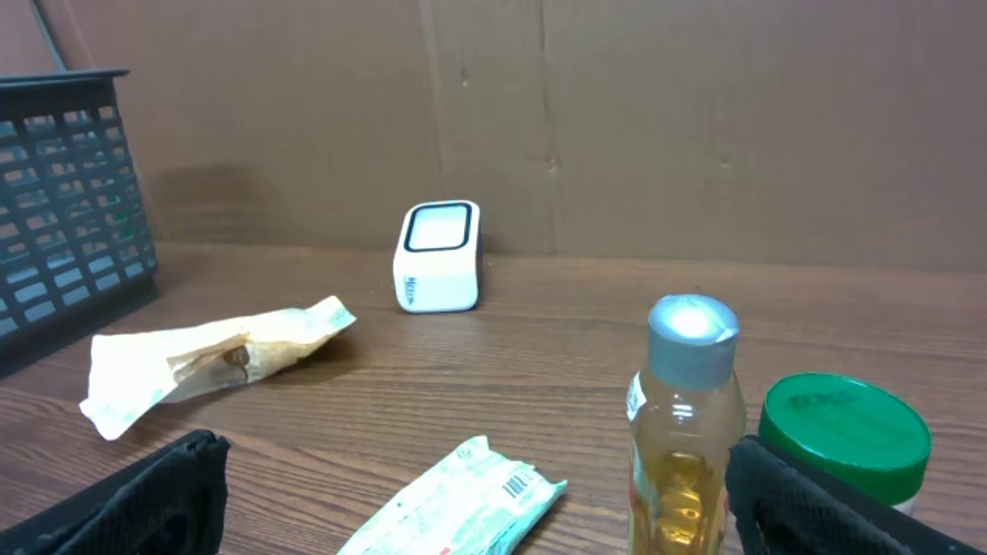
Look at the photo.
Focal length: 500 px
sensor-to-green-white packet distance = 0.283 meters.
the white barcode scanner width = 0.093 meters.
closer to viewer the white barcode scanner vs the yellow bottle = The yellow bottle.
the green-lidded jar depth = 0.220 meters.
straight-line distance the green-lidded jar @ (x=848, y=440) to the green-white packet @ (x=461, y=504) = 0.195 meters.
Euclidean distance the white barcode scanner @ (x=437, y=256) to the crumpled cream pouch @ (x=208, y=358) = 0.229 meters.
